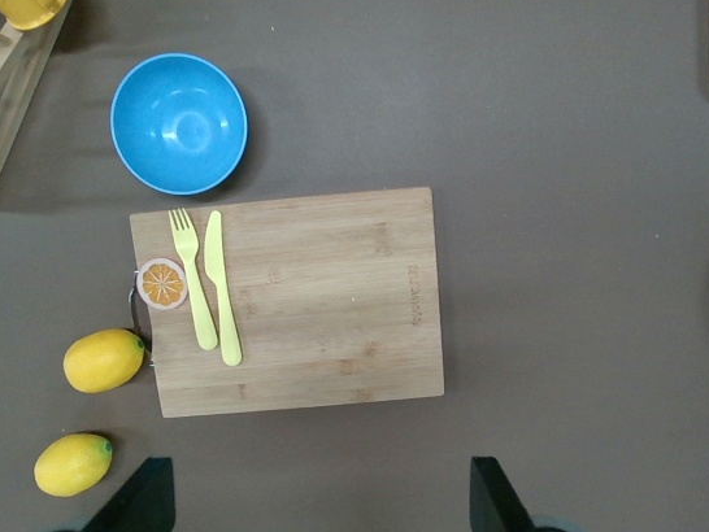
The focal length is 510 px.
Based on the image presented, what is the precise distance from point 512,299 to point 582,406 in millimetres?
158

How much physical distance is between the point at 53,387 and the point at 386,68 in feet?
1.739

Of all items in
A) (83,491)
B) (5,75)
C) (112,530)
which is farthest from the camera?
(83,491)

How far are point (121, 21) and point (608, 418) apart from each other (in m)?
0.706

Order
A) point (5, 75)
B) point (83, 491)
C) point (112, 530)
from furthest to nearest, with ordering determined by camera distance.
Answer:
point (83, 491)
point (5, 75)
point (112, 530)

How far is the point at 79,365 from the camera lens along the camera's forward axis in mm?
531

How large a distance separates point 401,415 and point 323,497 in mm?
142

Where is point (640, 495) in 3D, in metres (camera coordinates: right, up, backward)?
(0.351, -0.281, -0.604)

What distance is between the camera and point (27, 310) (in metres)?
0.576

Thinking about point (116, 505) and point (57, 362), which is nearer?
point (116, 505)

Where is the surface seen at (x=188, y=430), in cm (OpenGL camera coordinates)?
(-19.8, -19.7, -59.6)

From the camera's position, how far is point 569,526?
2.002 ft

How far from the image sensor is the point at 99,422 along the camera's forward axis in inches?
23.43

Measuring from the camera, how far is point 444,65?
0.539m

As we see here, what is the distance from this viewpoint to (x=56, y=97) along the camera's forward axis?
54.5cm

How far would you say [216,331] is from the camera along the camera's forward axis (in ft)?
1.851

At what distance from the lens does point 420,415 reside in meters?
0.592

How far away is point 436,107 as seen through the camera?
1.787ft

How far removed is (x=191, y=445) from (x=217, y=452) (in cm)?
3.2

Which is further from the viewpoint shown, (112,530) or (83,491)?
(83,491)

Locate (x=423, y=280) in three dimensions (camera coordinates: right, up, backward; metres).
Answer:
(0.077, -0.017, -0.558)

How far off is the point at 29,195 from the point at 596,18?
25.38 inches
